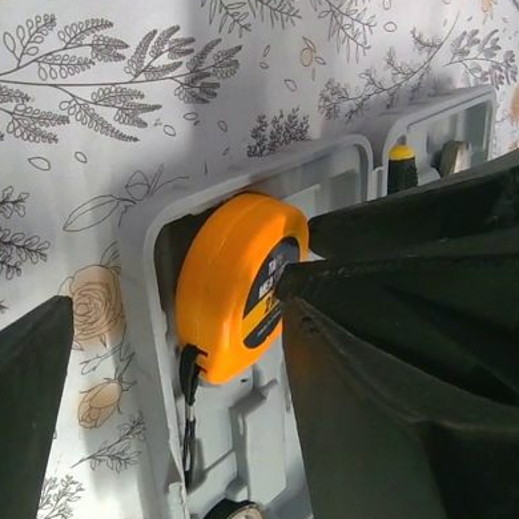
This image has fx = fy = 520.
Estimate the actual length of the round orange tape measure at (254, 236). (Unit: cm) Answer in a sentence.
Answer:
The maximum extent of the round orange tape measure at (254, 236) is roughly 6.3 centimeters.
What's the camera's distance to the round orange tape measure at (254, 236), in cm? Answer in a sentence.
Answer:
The distance from the camera to the round orange tape measure at (254, 236) is 15.8 centimeters.
